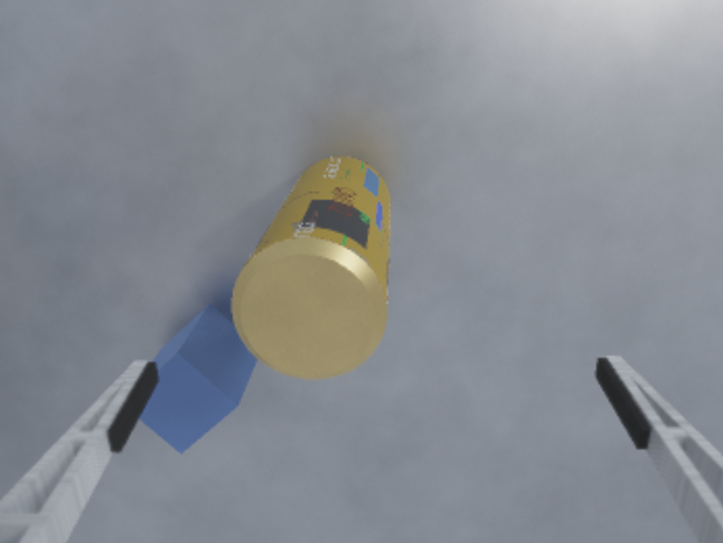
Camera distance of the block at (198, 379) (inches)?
12.1 inches
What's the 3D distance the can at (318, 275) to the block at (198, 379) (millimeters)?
141 millimeters
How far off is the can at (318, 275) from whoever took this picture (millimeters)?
197 millimeters
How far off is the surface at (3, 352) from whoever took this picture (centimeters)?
37.5 centimeters
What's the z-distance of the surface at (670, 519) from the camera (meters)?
0.395 meters
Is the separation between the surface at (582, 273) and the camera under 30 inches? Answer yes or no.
yes
